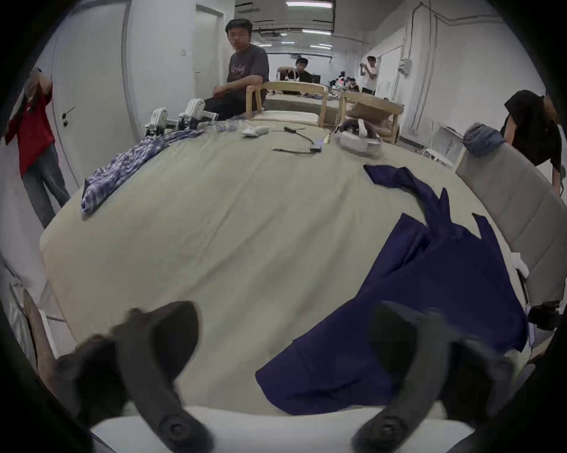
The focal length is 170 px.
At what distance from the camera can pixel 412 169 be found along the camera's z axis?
1.809 ft

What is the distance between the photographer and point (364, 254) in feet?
0.86

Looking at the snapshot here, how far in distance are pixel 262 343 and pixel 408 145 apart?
399.1 centimetres

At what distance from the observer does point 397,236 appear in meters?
0.27

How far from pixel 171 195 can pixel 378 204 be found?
488 millimetres

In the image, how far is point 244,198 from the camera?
1.135 ft

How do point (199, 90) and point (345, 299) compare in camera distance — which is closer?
point (345, 299)

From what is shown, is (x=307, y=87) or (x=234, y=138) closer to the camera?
(x=234, y=138)

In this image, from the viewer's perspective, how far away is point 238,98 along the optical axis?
41.97 inches

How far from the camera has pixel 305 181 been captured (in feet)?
1.33

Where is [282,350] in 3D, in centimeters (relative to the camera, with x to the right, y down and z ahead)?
(-0.1, 14.3, 16.5)

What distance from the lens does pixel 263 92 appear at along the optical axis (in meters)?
1.15

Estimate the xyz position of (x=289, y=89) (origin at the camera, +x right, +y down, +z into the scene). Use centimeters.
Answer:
(4.7, -114.9, 114.1)

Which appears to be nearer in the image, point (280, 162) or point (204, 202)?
point (204, 202)

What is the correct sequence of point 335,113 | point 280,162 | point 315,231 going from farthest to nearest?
point 335,113 → point 280,162 → point 315,231

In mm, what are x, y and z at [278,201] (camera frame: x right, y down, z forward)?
(-10, -51, 345)

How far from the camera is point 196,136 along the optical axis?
0.67 m

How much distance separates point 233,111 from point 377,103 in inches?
44.60

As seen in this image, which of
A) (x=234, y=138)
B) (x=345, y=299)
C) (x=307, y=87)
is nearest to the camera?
(x=345, y=299)

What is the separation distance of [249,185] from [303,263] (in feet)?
0.74

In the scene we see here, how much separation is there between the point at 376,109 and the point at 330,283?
1.63 m

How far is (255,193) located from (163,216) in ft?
0.66

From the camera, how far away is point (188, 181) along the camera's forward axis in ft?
1.28
